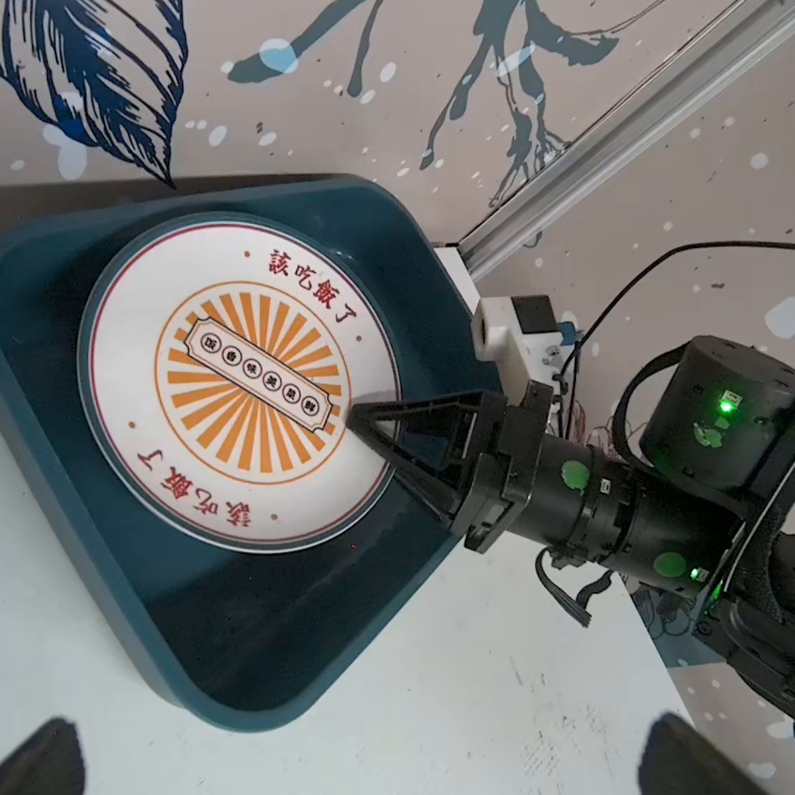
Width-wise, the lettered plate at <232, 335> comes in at 168 millimeters.
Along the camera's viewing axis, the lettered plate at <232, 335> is 349 millimeters out.
